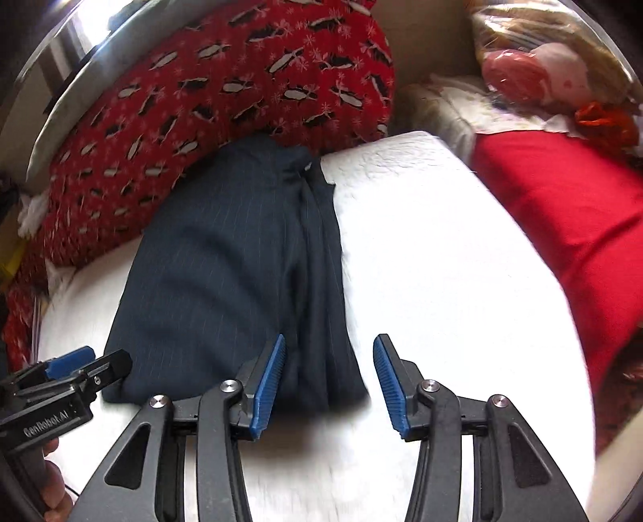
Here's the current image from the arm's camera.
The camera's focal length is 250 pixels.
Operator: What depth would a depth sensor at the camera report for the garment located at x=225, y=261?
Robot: Approximately 0.142 m.
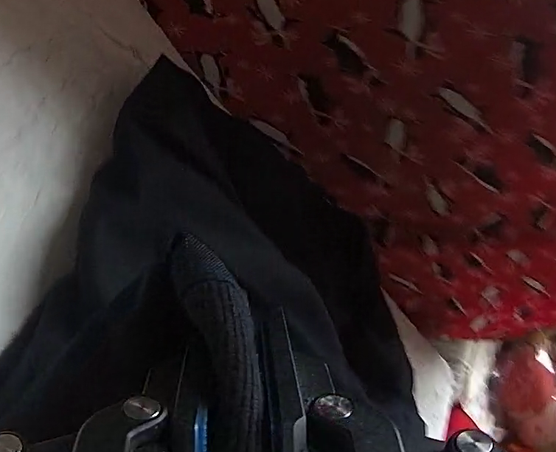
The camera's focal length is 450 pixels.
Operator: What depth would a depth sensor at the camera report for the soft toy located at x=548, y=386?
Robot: Approximately 0.772 m.
